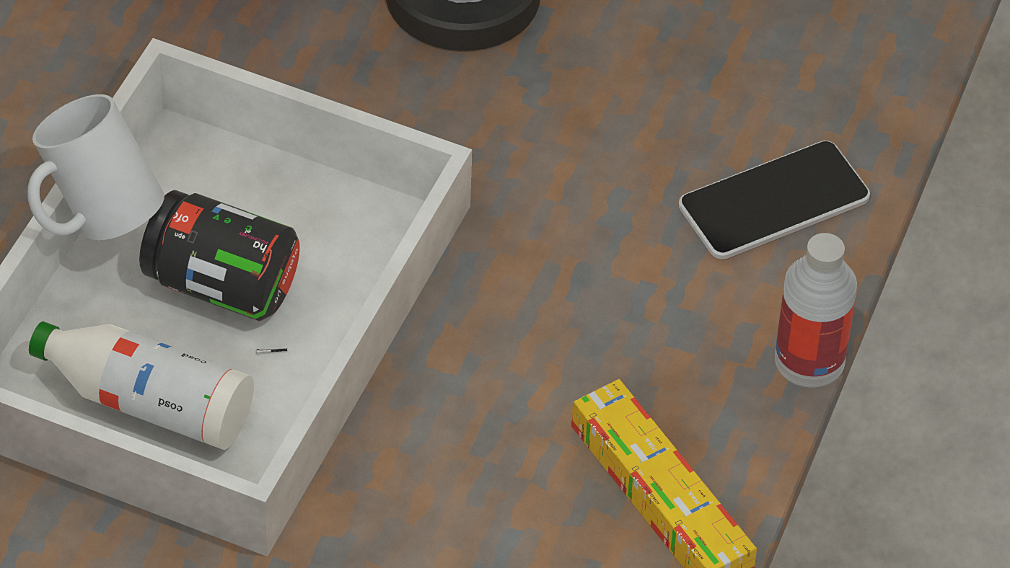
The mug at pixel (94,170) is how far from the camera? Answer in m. 3.16
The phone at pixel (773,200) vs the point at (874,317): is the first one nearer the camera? yes
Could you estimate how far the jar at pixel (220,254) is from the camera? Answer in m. 3.19
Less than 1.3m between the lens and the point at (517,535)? no
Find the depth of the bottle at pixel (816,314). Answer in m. 3.14
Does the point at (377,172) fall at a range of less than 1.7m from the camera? no
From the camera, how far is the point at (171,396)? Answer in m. 3.12
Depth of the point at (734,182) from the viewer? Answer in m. 3.34
